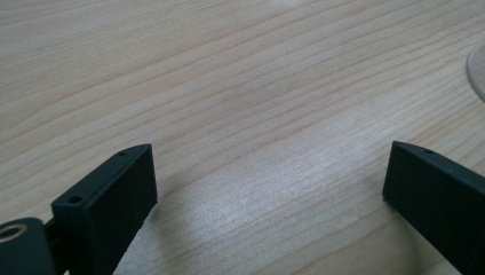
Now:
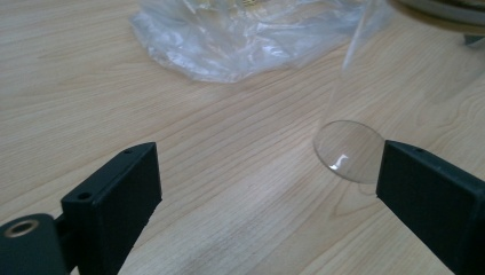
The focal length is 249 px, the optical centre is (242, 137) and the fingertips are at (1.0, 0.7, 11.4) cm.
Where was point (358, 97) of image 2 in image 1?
out of view
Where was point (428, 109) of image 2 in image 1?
out of view
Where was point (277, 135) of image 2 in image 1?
[403, 54]
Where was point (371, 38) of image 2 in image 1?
out of view
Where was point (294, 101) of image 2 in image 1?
[434, 6]
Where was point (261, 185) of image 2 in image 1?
[376, 121]
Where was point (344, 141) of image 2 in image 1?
out of view
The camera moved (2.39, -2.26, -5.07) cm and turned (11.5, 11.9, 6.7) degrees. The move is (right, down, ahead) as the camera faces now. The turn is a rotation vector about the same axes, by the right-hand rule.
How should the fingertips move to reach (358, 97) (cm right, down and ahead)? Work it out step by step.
Match in image 1: out of view, so can't triangulate
Depth ≈ 13.9 cm
Right of the camera = (x - centre x) · depth / focal length = (358 - 242) · 13.9 / 249 = 6.5 cm
Down from the camera = (y - centre y) · depth / focal length = (97 - 137) · 13.9 / 249 = -2.2 cm
From the fingertips = (right, down, depth) - fingertips = (6.5, -2.2, 13.9) - (1.0, 0.7, 11.4) = (5.5, -2.9, 2.5) cm
Between the fingers? no
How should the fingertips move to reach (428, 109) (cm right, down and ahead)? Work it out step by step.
Match in image 1: out of view, so can't triangulate
Depth ≈ 12.4 cm
Right of the camera = (x - centre x) · depth / focal length = (428 - 242) · 12.4 / 249 = 9.3 cm
Down from the camera = (y - centre y) · depth / focal length = (109 - 137) · 12.4 / 249 = -1.4 cm
From the fingertips = (right, down, depth) - fingertips = (9.3, -1.4, 12.4) - (1.0, 0.7, 11.4) = (8.3, -2.1, 1.0) cm
Between the fingers? no
